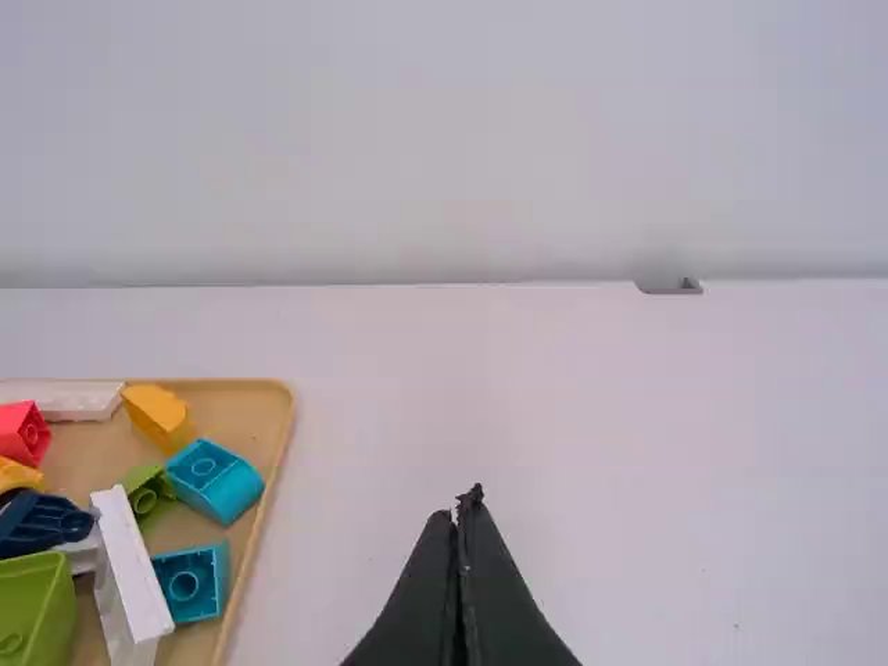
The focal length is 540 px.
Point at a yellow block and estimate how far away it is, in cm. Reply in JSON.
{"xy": [160, 418], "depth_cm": 33.9}
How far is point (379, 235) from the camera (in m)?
0.57
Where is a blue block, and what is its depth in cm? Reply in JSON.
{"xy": [215, 480], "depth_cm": 30.9}
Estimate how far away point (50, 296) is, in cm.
53.4
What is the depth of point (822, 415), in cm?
40.1
